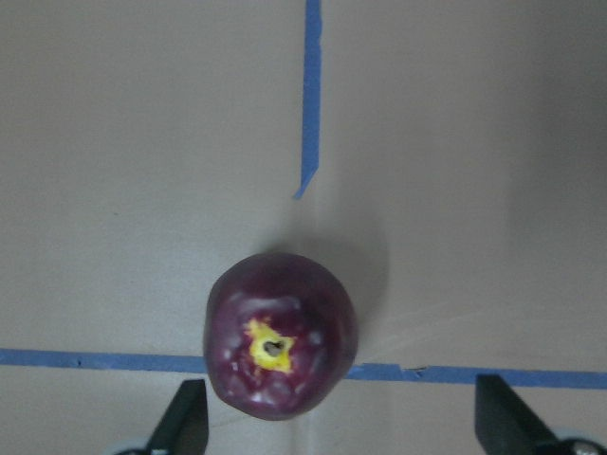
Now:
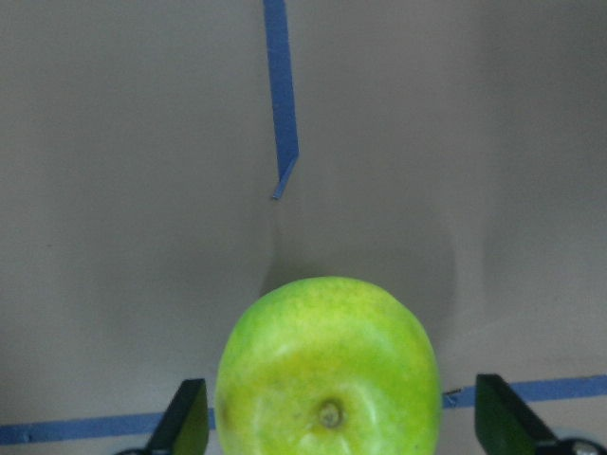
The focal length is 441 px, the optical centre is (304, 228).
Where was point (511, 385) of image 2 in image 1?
[466, 369]
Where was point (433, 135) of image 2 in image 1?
[425, 163]
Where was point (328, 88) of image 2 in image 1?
[347, 117]
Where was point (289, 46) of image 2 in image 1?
[321, 82]
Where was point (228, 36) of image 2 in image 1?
[275, 69]
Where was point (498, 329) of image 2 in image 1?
[460, 322]
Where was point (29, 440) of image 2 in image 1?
[78, 365]
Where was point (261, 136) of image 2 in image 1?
[291, 149]
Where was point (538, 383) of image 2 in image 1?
[488, 370]
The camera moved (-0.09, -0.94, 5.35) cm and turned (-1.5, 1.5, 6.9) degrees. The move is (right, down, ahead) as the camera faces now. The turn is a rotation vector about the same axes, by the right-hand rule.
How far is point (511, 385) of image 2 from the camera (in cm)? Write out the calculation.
In image 1: (466, 369)
Lens distortion: small
With the camera's turn undone = (466, 369) rotated by (1.5, -1.5, -6.9) degrees = (467, 336)
Shift in y = 336 − 385 = -49 px
Pixels from centre = 336 − 228 = 108 px
Depth = (focal length × move down − pixels from centre × move ahead) ÷ shift = (441 × (-0.94) − 108 × 5.35) ÷ (-49) = (-414.54 − 577.8) ÷ (-49) = -992.34 ÷ (-49) = 20.3 cm
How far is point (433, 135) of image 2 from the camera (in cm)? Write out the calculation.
In image 1: (425, 163)
Lens distortion: small
With the camera's turn undone = (425, 163) rotated by (1.5, -1.5, -6.9) degrees = (404, 138)
Shift in x = 404 − 433 = -29 px
Pixels from centre = 404 − 304 = 100 px
Depth = (focal length × move right − pixels from centre × move ahead) ÷ shift = (441 × (-0.09) − 100 × 5.35) ÷ (-29) = (-39.69 − 535) ÷ (-29) = -574.69 ÷ (-29) = 19.8 cm
